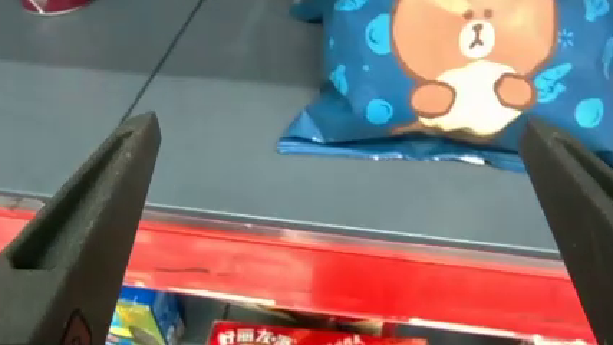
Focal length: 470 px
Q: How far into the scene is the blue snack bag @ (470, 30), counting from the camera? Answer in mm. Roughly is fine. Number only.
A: 237
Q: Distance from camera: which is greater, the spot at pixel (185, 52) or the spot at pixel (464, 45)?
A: spot at pixel (185, 52)
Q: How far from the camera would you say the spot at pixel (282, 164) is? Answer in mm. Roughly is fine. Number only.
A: 289
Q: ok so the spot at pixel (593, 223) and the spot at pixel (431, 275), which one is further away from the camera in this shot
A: spot at pixel (431, 275)
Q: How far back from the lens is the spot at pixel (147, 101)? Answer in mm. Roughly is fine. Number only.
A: 331
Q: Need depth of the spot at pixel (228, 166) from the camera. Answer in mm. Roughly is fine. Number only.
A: 287
